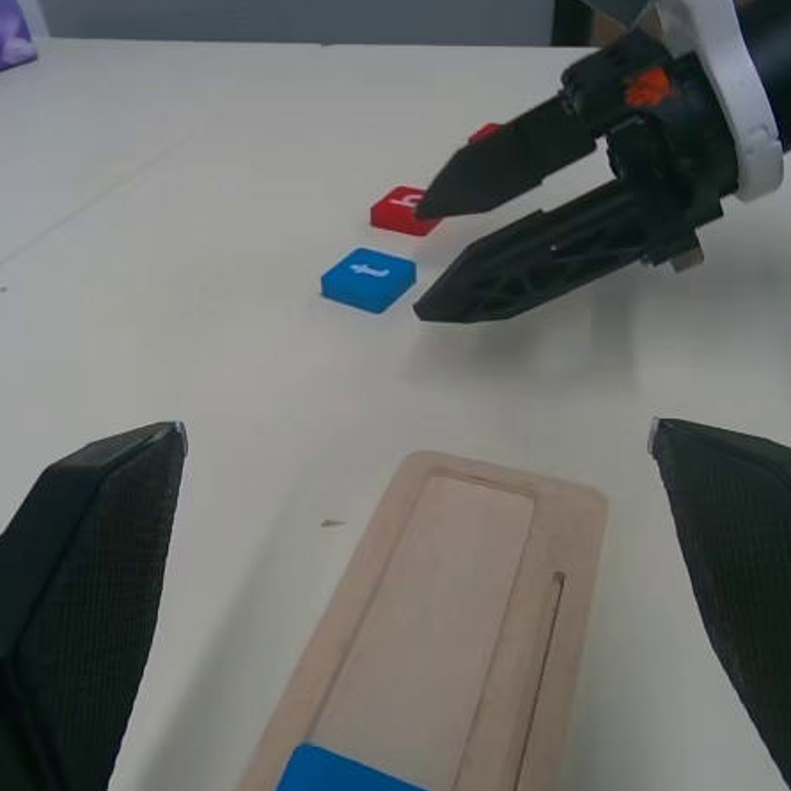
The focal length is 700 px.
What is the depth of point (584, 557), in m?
0.18
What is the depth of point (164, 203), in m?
0.38
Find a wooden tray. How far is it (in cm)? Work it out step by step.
Location: (437, 671)
Edges: (317, 624), (575, 672)
Span in pixels = sqrt((575 - 317)**2 + (672 - 624)**2) = 262 px
True span ~ 6.2 cm
Distance = focal length * true span / span in pixels = 700 * 6.2 / 262 = 16.6 cm
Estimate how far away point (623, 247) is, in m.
0.20
